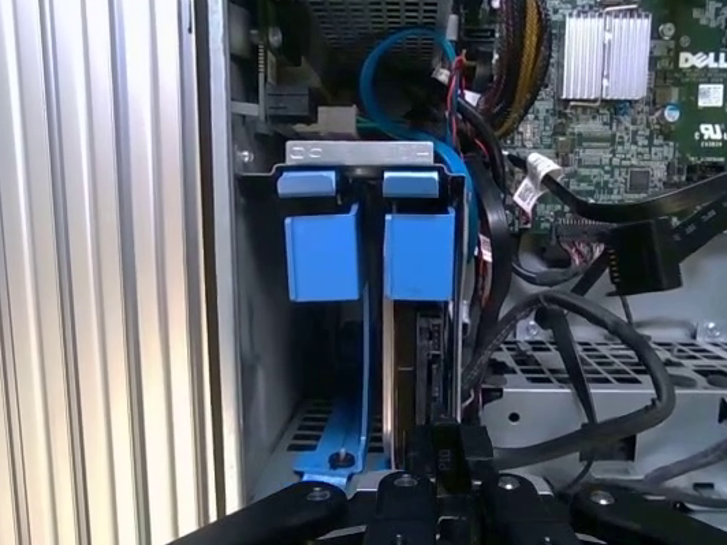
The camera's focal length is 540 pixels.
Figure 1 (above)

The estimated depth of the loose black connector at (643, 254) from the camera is 104 mm.
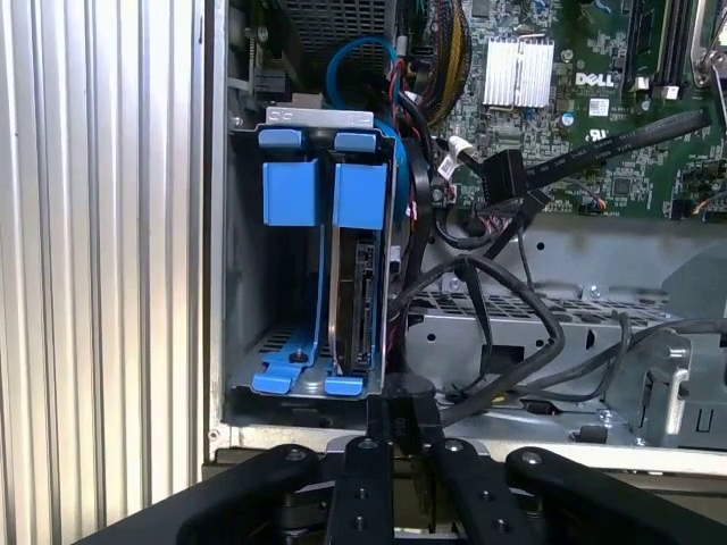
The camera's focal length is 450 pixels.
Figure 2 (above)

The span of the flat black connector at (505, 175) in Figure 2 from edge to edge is 12 mm.
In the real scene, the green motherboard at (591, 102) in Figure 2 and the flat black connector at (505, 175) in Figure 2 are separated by 233 mm, point to point.
